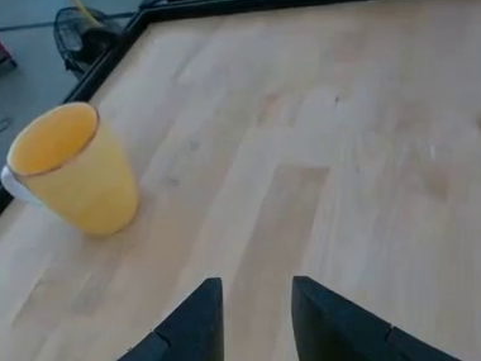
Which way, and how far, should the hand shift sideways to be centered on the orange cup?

left: 5 inches

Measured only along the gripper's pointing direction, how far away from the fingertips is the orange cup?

~8 inches

